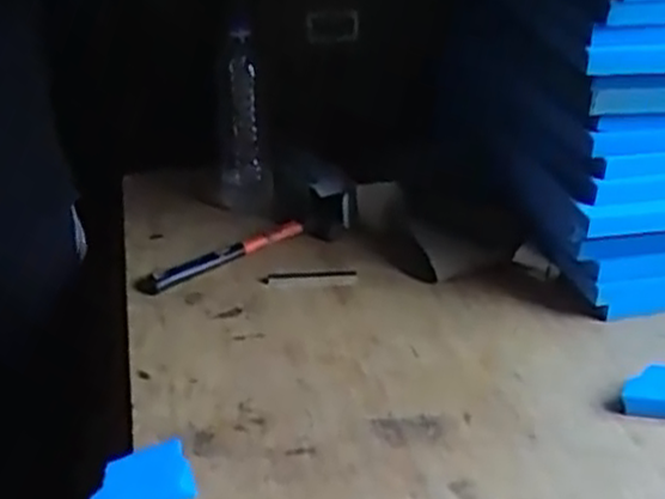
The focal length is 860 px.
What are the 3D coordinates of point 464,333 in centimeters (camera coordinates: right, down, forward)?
(15.7, 9.9, 102.2)

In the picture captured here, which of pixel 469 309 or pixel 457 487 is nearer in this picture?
pixel 457 487

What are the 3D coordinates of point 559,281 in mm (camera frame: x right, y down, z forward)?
(280, 40, 1065)

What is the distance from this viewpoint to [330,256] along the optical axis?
48.04 inches

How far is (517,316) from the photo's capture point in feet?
3.44

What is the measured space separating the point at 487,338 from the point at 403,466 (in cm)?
25.0

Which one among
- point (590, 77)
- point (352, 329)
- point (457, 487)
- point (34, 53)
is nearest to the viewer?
point (457, 487)

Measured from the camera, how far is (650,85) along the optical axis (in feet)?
3.02

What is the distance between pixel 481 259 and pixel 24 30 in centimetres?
65.6

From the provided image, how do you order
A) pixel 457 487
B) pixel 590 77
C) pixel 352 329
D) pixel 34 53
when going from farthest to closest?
1. pixel 34 53
2. pixel 352 329
3. pixel 590 77
4. pixel 457 487

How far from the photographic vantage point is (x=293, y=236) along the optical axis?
4.025 ft

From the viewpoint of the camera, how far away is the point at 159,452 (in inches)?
30.85

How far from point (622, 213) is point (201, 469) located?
0.53 m

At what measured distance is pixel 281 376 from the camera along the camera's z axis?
0.95m

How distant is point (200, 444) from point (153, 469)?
0.247 ft

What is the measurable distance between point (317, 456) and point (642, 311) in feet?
1.56

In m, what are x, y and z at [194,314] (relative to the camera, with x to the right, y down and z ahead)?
(-0.170, 0.079, 1.057)

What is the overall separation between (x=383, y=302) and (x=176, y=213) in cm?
40.4

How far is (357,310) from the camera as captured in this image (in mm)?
1074

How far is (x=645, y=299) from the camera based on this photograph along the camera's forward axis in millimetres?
1049

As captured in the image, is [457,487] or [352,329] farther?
[352,329]

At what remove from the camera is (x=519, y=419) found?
0.86m

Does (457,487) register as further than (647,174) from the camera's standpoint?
No
